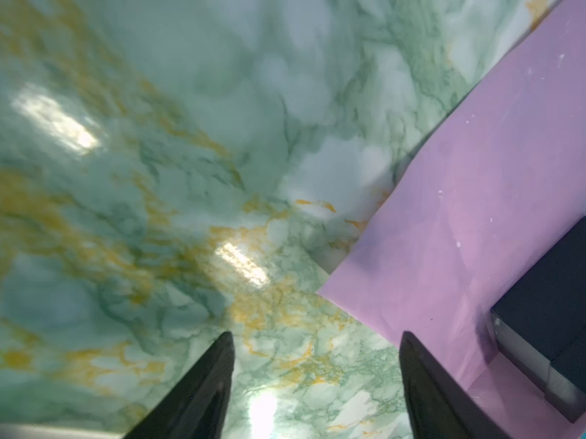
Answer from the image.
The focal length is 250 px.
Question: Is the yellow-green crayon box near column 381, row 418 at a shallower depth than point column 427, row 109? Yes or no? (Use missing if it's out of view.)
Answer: missing

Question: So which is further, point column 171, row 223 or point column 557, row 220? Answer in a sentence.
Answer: Comparing how far point column 171, row 223 and point column 557, row 220 are from the camera, the farther is point column 557, row 220.

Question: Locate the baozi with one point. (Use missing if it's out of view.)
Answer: missing

